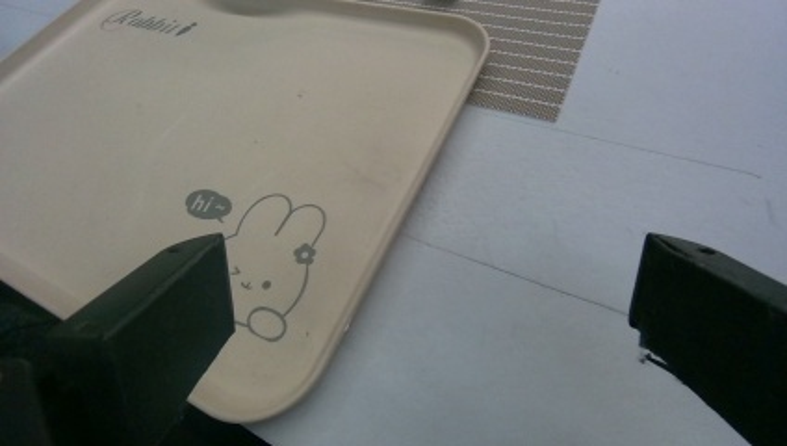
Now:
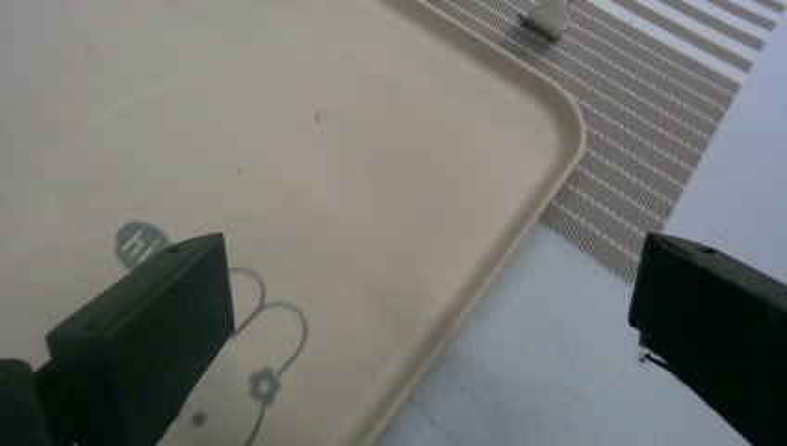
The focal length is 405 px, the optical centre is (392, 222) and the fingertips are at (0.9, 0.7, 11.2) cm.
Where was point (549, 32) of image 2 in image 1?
out of view
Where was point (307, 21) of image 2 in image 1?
[277, 43]
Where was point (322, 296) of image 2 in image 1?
[330, 193]
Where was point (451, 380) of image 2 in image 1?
[435, 217]
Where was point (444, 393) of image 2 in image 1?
[431, 225]
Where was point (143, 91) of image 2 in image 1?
[180, 119]
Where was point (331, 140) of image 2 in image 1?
[312, 104]
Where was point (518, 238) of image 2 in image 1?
[452, 118]
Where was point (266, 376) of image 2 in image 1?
[304, 248]
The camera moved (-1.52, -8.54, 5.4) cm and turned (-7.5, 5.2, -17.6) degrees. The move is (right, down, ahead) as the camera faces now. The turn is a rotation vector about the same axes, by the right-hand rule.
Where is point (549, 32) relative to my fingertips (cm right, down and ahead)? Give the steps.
Match in image 1: out of view, so can't triangulate
Depth by eye ~ 23.3 cm
Right of the camera = (x - centre x) * depth / focal length = (549 - 392) * 23.3 / 405 = 9.0 cm
Down from the camera = (y - centre y) * depth / focal length = (32 - 222) * 23.3 / 405 = -10.9 cm
Offset = (right, down, depth) - fingertips = (9.0, -10.9, 23.3) - (0.9, 0.7, 11.2) = (8.1, -11.6, 12.1) cm
Would the fingertips close on that exact spot? no
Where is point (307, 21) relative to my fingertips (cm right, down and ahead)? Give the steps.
Match in image 1: (277, 43)
Lens distortion: small
With the camera's turn undone = (277, 43) rotated by (7.5, -5.2, 17.6) degrees = (301, -66)
Shift in y = -66 - 21 = -87 px
Pixels from centre = -66 - 222 = -288 px
Depth = (focal length * move down - pixels from centre * move ahead) / shift = (405 * (-8.54) - (-288) * 5.4) / (-87) = (-3458.7 - (-1555.2)) / (-87) = -1903.5 / (-87) = 21.9 cm
Right of the camera = (x - centre x) * depth / focal length = (307 - 392) * 21.9 / 405 = -4.6 cm
Down from the camera = (y - centre y) * depth / focal length = (21 - 222) * 21.9 / 405 = -10.9 cm
Offset = (right, down, depth) - fingertips = (-4.6, -10.9, 21.9) - (0.9, 0.7, 11.2) = (-5.5, -11.6, 10.7) cm
Would the fingertips close on that exact spot? no
